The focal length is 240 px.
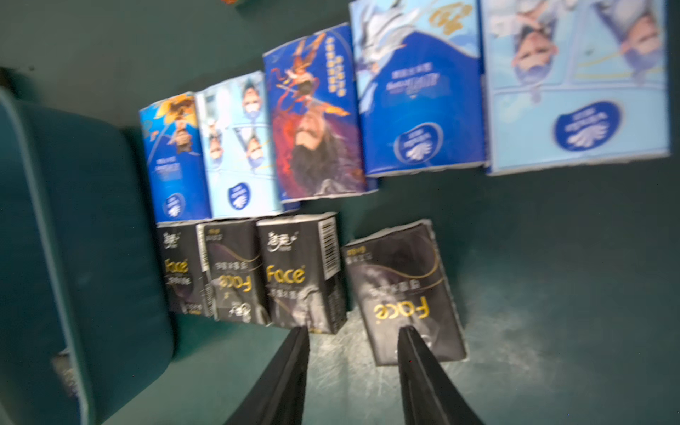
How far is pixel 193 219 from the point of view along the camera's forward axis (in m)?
0.156

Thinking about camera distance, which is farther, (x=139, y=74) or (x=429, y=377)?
(x=139, y=74)

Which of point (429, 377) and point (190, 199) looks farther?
point (190, 199)

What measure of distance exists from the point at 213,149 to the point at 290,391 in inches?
5.11

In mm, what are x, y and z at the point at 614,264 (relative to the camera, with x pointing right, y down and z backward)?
(119, 22, -104)

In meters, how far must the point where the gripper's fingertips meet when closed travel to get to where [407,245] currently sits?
0.050

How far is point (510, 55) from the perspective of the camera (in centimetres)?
9.0

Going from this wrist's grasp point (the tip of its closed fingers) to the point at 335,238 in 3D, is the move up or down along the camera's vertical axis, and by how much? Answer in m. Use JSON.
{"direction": "up", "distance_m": 0.035}

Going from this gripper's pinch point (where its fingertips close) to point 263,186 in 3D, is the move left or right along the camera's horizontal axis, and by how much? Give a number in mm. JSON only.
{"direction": "left", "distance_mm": 45}

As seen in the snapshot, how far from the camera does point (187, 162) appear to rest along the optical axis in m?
0.153

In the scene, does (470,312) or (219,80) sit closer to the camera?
(470,312)

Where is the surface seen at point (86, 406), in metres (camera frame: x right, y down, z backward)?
(-0.167, 0.120, -0.155)

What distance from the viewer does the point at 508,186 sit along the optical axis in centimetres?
11.5

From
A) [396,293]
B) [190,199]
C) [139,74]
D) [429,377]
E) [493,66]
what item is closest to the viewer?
[429,377]

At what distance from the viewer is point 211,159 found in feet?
0.487

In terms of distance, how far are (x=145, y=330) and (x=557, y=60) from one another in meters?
0.294

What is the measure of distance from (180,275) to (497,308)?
0.668 ft

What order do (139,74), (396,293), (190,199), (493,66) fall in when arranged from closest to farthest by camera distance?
(493,66) → (396,293) → (190,199) → (139,74)

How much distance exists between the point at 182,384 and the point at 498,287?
0.889 ft

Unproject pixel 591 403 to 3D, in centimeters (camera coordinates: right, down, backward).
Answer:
(11.6, 8.5, -11.1)

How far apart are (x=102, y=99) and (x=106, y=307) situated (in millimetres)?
179

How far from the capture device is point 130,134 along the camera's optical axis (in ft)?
0.695

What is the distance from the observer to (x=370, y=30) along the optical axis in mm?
108

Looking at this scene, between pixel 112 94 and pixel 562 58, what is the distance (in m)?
0.321

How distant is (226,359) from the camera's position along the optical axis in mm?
195

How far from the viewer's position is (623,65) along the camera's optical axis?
0.259 feet

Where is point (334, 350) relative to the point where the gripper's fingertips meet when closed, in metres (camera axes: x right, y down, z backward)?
(-0.006, 0.037, -0.064)
